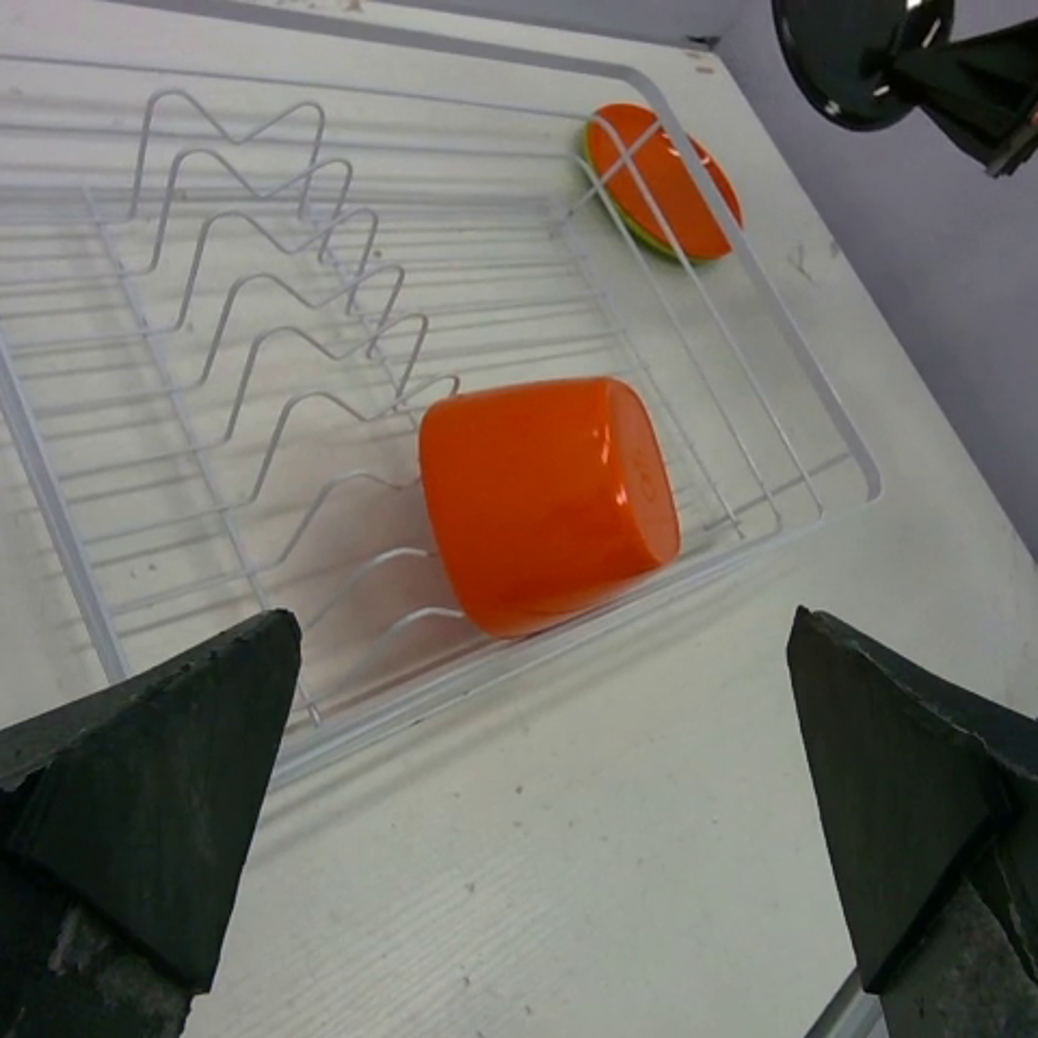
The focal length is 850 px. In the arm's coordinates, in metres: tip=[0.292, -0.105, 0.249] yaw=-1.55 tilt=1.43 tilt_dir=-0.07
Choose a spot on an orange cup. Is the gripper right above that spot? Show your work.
Orange cup: at (546, 476)
Going straight down, the gripper lands at: (221, 873)
Gap right in the image ~ 0.071 m
Gap up in the image ~ 0.139 m
Image right, in the arm's axes = (cos(yaw), sin(yaw)) = (cos(-1.55), sin(-1.55)) = (0.021, -1.000)
Image up, in the arm's axes = (-sin(yaw), cos(yaw)) = (1.000, 0.021)
Move = gap right * image right + gap up * image up = 0.071 * (0.021, -1.000) + 0.139 * (1.000, 0.021) = (0.140, -0.068) m
New position = tip + move = (0.292, -0.105) + (0.140, -0.068) = (0.432, -0.173) m
Distance to move = sqrt(0.140**2 + (-0.068)**2) = 0.156 m
Lined up (within 0.02 m)? 0.156 >= 0.02, so no
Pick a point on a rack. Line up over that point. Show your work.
Rack: at (223, 275)
Going straight down, the gripper lands at: (221, 873)
Gap right in the image ~ -0.061 m
Gap up in the image ~ 0.280 m
Image right, in the arm's axes = (cos(yaw), sin(yaw)) = (cos(-1.55), sin(-1.55)) = (0.021, -1.000)
Image up, in the arm's axes = (-sin(yaw), cos(yaw)) = (1.000, 0.021)
Move = gap right * image right + gap up * image up = -0.061 * (0.021, -1.000) + 0.280 * (1.000, 0.021) = (0.279, 0.067) m
New position = tip + move = (0.292, -0.105) + (0.279, 0.067) = (0.571, -0.038) m
Distance to move = sqrt(0.279**2 + 0.067**2) = 0.287 m
Lined up to begin with (within 0.02 m)? 0.287 >= 0.02, so no
